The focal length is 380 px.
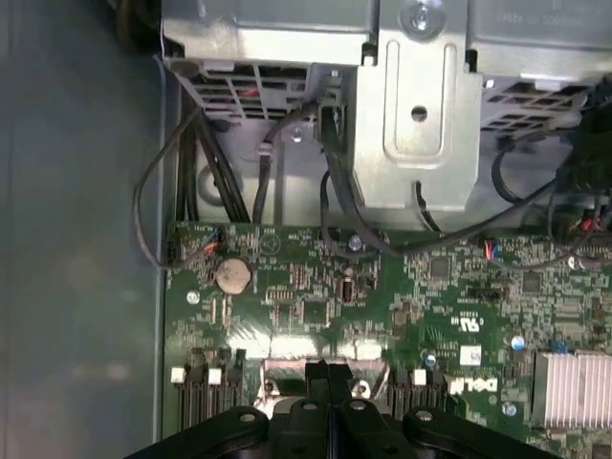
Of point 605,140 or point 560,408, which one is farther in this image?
point 560,408

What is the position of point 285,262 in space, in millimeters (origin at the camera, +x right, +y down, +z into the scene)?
(-12, 17, 228)

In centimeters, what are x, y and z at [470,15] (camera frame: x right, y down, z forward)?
(6.4, -8.5, 14.5)

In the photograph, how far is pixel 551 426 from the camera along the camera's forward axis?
23.3 centimetres

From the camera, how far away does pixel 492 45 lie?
0.481 ft

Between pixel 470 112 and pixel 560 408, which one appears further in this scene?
pixel 560 408

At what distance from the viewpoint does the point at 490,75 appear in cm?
14.7

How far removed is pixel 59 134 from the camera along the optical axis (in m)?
0.121

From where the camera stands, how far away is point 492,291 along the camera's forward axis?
0.757 feet

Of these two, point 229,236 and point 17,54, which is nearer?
point 17,54

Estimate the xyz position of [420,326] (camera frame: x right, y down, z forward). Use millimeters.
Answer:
(70, 57, 232)

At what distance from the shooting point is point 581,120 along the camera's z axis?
0.184m

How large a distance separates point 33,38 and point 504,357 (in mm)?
274

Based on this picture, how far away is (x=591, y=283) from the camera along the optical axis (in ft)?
0.772

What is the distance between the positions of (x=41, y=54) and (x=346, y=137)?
0.352 ft

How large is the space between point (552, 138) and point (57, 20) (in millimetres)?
271

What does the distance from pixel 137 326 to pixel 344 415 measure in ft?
0.420

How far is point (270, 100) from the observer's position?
0.194 meters

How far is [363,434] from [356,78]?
12.1cm

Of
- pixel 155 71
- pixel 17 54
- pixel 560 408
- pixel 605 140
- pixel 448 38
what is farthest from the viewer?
pixel 560 408

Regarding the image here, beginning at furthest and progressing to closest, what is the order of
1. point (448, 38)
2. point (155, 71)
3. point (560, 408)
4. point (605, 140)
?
point (560, 408) → point (155, 71) → point (605, 140) → point (448, 38)

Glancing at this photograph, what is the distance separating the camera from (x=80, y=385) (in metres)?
0.139

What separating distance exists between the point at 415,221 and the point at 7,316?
20.9 cm
